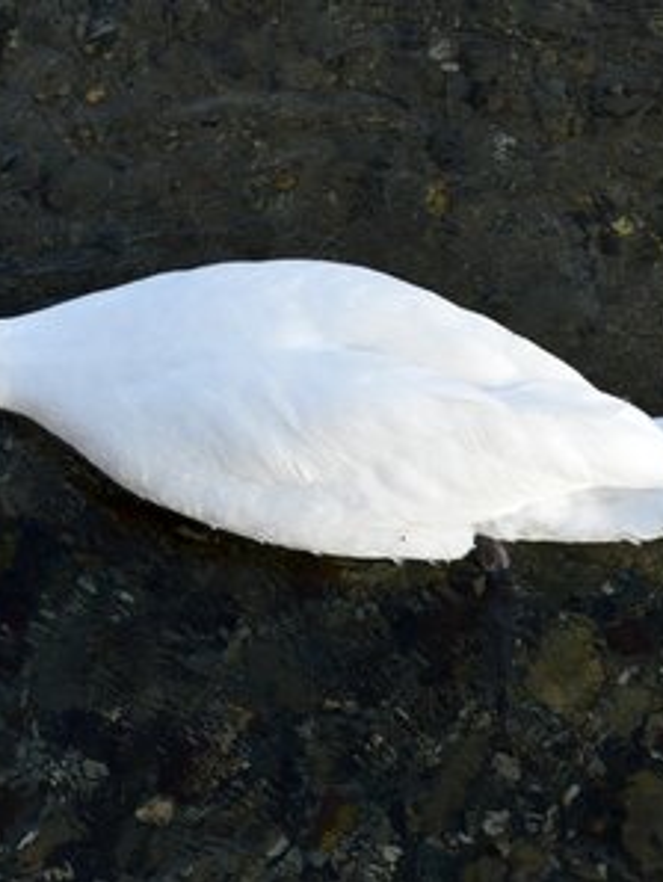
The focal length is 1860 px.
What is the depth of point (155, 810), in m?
6.223
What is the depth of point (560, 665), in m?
6.480
